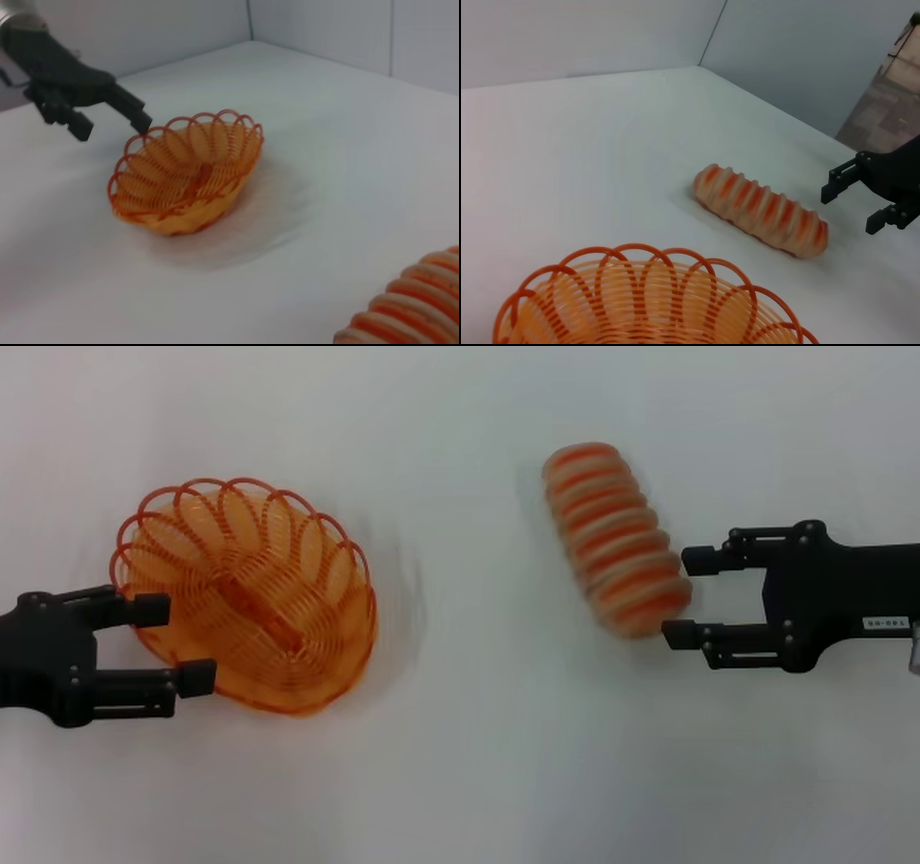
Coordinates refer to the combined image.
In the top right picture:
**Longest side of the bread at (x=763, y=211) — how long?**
About 142mm.

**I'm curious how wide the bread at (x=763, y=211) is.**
Around 51mm, I'd say.

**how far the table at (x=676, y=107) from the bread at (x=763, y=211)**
Roughly 278mm in a straight line.

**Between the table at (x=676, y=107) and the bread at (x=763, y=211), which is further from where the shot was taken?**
The table is further.

